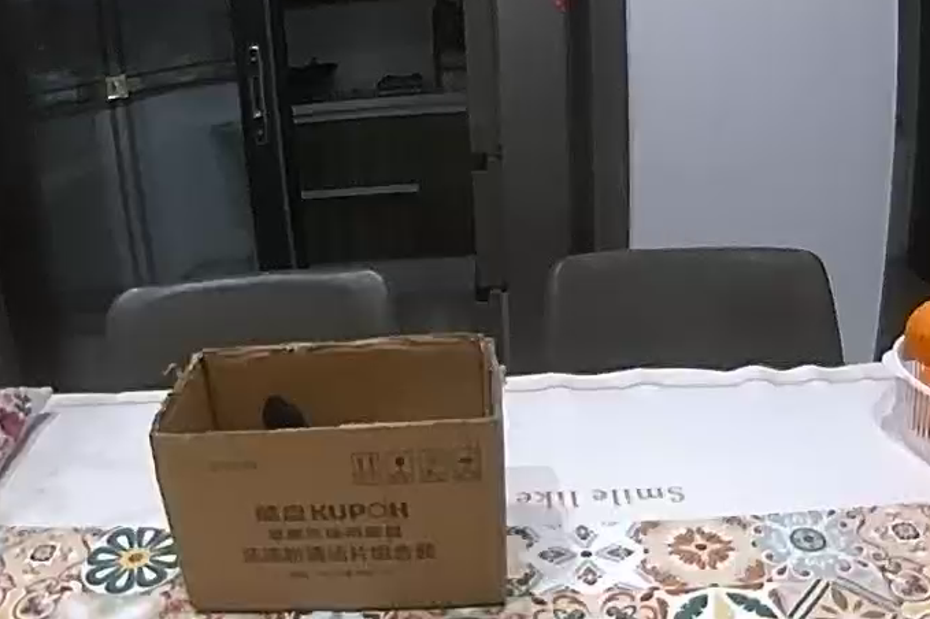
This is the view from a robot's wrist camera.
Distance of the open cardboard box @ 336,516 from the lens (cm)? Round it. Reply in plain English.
Close to 55 cm.

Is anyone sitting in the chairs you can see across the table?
No, they're empty.

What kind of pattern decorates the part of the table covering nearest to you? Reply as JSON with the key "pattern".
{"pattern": "colourful floral and geometric tiles"}

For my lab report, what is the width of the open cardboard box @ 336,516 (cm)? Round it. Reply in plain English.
About 23 cm, judging by the image.

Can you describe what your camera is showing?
An open cardboard box with a dark object inside stands on a covered dining table, with two chairs behind it, a basket holding something orange at the right edge, and a dim room with dark cabinets in the background.

